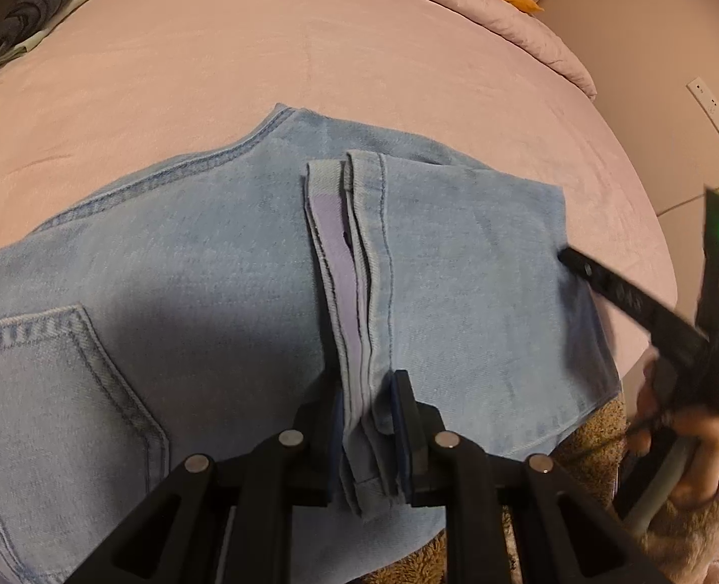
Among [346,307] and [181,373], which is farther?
[346,307]

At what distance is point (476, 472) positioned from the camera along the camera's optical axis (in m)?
0.06

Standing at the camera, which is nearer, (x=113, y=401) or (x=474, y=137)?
(x=113, y=401)

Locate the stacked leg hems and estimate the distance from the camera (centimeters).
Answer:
(363, 326), 12.1 centimeters

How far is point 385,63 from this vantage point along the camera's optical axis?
0.703ft

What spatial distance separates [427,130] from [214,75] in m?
0.15

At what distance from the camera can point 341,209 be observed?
5.32 inches

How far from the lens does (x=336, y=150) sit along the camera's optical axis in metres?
0.15

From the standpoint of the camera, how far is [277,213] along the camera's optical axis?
0.13m

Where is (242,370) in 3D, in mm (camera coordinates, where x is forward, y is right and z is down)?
(106, -43, 28)

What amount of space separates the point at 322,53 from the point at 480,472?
27.3cm

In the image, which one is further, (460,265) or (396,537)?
(460,265)

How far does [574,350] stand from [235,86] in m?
0.28

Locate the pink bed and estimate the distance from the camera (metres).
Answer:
(167, 100), 0.130 metres

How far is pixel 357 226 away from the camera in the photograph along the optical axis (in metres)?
0.13

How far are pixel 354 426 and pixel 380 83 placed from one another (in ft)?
0.76

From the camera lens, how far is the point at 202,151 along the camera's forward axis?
0.423 feet

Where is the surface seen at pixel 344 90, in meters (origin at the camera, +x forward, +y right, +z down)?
(0.181, -0.011, -0.139)

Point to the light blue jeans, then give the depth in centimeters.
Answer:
(192, 276), 10.8 centimeters

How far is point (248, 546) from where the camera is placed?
4.0 cm
